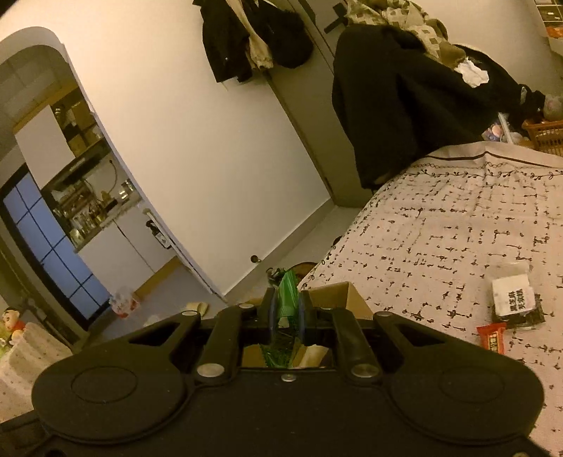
How far away from the viewer does the surface at (194, 192) sit?
The depth is 123.0 centimeters.
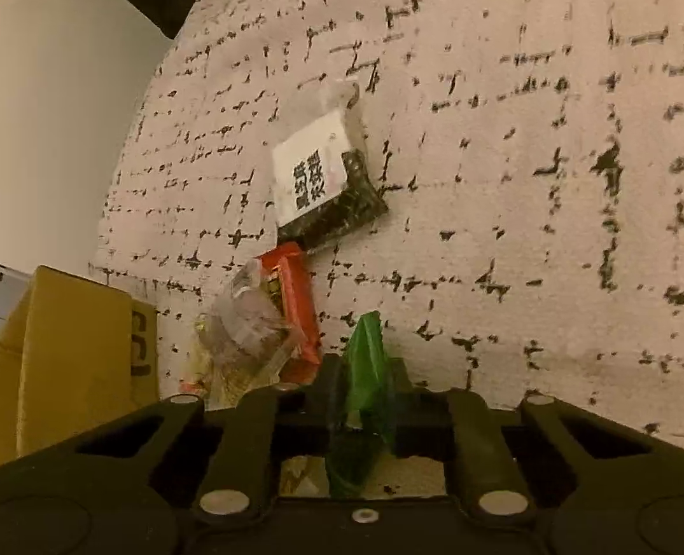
How far away from the viewer does the surface at (244, 262) sit?
The depth is 27.4 centimeters.
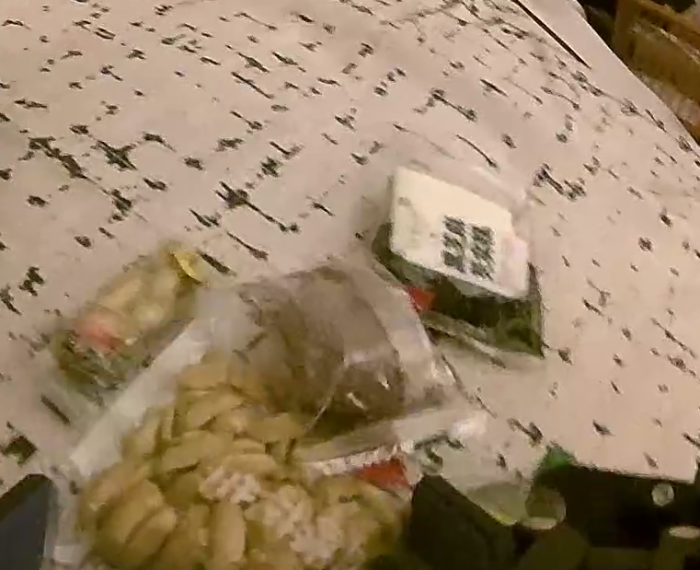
How far away from the viewer does the surface at (281, 149) sit?
The depth is 26.9 centimeters.
